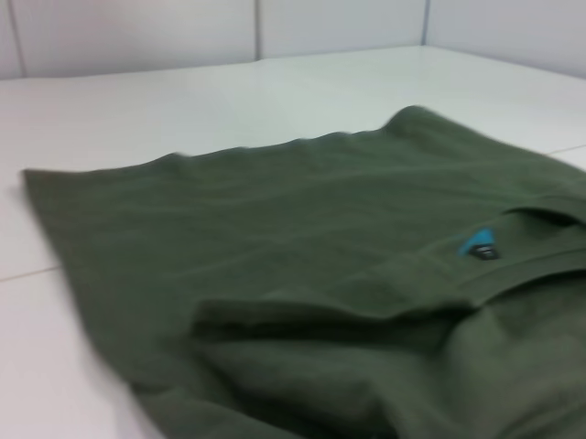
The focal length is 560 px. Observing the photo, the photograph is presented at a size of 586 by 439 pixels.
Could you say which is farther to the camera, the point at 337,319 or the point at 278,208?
the point at 278,208

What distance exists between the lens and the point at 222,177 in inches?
19.97

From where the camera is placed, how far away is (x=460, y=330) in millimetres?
298

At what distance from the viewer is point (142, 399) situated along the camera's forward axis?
0.255 m

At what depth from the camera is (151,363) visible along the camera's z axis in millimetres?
280

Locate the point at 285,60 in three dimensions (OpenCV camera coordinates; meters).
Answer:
(-0.004, -0.298, 1.026)

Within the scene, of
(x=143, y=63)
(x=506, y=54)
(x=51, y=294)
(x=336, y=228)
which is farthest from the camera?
(x=506, y=54)

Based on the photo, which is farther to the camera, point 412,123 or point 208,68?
point 208,68

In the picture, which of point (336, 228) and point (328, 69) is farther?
point (328, 69)

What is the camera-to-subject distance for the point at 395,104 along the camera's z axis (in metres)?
0.766

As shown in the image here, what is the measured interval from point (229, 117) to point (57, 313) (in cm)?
42.0

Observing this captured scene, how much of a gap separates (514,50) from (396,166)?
65.7cm

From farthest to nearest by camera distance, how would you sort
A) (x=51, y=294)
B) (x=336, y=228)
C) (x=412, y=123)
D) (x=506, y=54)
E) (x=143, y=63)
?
(x=506, y=54)
(x=143, y=63)
(x=412, y=123)
(x=336, y=228)
(x=51, y=294)

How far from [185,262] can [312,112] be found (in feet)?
1.305

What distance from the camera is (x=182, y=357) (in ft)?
0.937

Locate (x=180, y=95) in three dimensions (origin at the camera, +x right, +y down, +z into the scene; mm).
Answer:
(-149, -180, 785)

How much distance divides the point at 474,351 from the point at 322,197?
0.217 meters

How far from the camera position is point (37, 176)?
501 mm

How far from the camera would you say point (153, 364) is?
0.279 metres

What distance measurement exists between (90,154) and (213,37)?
0.485m

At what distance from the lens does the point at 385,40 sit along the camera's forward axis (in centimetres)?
115.7

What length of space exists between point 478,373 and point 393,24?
3.315ft

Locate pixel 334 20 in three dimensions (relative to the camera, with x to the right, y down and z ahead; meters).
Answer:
(0.091, -0.389, 1.076)
